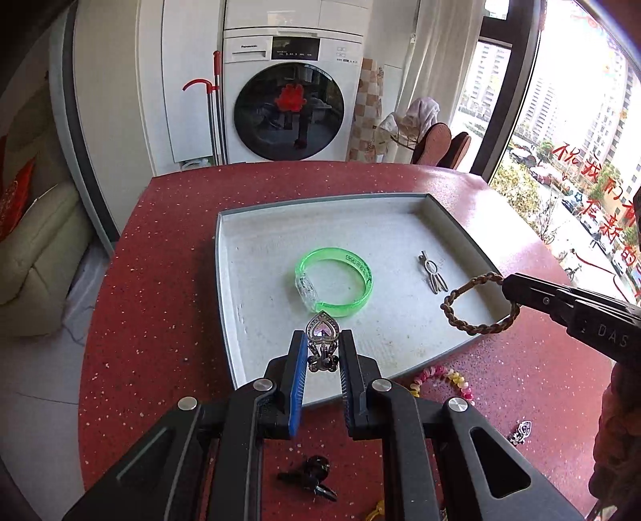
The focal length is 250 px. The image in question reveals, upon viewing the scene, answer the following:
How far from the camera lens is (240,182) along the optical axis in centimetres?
35.5

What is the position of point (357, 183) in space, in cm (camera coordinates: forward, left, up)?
(38.5, -5.5, 14.9)

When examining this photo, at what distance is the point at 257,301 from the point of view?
0.723ft

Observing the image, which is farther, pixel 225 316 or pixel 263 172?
pixel 263 172

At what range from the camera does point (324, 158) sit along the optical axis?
1151 mm

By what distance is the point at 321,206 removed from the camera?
28.7cm

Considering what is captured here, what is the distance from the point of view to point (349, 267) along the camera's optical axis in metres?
0.257

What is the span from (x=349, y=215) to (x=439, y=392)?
0.228 metres

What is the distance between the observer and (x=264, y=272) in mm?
242

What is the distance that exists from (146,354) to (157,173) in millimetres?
806

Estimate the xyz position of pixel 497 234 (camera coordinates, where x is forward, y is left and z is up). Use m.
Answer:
(0.353, -0.306, 0.070)

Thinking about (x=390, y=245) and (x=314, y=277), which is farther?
(x=390, y=245)

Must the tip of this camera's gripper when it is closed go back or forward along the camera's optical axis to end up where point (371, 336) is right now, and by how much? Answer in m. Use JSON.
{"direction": "forward", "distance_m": 0.078}

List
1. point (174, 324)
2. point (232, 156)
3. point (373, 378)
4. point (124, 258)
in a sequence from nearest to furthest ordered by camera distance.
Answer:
point (373, 378)
point (174, 324)
point (124, 258)
point (232, 156)

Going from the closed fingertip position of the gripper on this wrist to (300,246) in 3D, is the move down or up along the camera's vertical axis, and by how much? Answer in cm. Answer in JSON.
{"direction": "up", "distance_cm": 6.5}

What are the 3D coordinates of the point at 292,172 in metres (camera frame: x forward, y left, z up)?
(0.387, 0.051, 0.169)

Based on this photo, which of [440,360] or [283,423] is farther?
[440,360]

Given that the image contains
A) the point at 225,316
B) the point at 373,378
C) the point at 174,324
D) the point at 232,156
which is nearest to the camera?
the point at 373,378

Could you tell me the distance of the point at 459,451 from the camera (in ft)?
0.146

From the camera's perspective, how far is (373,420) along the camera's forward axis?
2.55 inches

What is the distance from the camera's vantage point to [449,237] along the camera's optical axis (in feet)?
0.999

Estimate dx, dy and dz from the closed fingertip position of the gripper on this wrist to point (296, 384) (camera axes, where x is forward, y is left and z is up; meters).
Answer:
(-0.053, 0.009, -0.002)

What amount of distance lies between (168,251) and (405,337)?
0.900ft

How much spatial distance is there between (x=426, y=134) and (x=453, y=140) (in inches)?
5.85

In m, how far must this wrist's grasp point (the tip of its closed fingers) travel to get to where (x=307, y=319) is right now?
0.085

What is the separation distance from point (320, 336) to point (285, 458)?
4.11 inches

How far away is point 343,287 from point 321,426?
13.0 cm
